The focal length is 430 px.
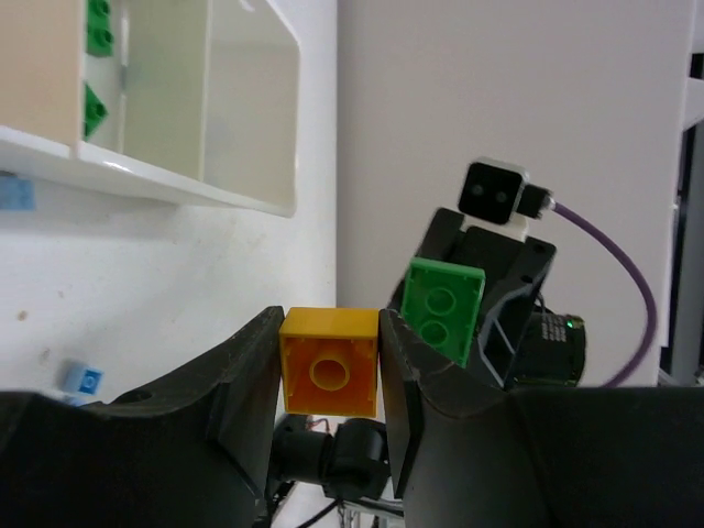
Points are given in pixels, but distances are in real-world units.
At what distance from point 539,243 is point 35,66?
11.19 inches

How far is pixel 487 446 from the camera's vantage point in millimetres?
46

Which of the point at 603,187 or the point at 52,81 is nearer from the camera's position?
the point at 52,81

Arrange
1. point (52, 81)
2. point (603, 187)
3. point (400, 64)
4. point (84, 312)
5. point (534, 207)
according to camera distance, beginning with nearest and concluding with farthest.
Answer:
point (52, 81) < point (84, 312) < point (534, 207) < point (603, 187) < point (400, 64)

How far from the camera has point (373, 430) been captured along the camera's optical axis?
0.515 metres

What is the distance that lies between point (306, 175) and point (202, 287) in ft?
0.920

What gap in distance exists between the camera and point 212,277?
397mm

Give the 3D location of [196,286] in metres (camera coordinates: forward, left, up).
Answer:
(0.373, 0.137, -0.014)

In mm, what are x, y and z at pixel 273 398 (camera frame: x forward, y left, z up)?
(122, 23, -36)

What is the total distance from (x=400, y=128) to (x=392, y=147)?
0.120 feet

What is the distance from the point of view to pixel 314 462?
514 mm

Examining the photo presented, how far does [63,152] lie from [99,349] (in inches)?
6.73

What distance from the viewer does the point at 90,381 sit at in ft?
0.848

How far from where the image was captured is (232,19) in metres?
0.297

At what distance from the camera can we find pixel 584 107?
66.8cm

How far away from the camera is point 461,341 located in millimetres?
198

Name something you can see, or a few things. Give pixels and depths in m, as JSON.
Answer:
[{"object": "yellow-orange brick", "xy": [329, 377], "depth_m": 0.138}, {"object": "tray", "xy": [165, 180], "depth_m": 0.192}]

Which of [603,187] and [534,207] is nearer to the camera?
[534,207]
